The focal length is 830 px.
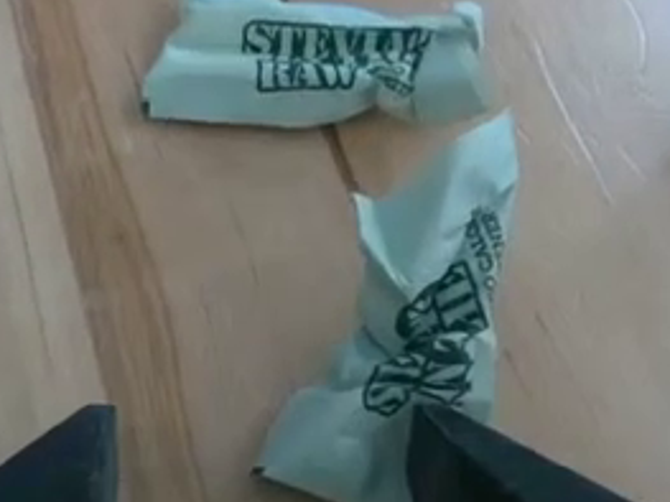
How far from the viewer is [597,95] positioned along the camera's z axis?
0.15 m

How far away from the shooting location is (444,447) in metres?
0.10

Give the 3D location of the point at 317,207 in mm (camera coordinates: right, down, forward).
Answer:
(-3, -6, 129)

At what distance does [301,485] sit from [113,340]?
33 mm

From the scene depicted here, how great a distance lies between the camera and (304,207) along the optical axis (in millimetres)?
129

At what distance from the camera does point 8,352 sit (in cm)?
11.0

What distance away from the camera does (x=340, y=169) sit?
13.3cm

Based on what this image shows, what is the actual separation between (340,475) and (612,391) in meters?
0.04

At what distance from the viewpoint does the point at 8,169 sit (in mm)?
123

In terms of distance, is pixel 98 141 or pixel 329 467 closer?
pixel 329 467

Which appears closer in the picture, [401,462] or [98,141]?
[401,462]

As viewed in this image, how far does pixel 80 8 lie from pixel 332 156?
0.05 meters

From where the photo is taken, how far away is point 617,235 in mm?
136

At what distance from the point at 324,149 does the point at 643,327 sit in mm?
54

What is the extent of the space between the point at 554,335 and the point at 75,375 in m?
0.07

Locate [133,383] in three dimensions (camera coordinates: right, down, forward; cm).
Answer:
(-2.8, 1.8, 11.1)

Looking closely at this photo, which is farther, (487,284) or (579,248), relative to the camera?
(579,248)

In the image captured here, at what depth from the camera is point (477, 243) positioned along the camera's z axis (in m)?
0.10

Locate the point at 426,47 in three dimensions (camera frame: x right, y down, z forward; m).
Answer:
(0.013, -0.031, 0.133)

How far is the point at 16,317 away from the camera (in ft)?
0.37

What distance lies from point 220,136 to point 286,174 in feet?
0.04
